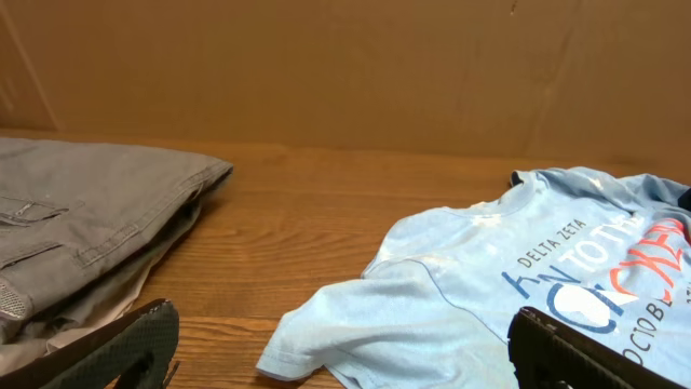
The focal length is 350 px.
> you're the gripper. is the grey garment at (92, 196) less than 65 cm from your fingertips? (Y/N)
Y
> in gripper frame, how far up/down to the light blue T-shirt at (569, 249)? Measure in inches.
down by 6.3 in
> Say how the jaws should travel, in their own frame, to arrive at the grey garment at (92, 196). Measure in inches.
left by 8.9 in / down by 2.5 in / forward by 8.0 in
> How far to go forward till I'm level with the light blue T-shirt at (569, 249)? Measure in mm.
~264 mm
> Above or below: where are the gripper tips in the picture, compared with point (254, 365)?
above
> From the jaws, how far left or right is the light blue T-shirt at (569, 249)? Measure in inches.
right by 10.1 in
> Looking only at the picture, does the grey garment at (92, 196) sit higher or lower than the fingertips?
higher
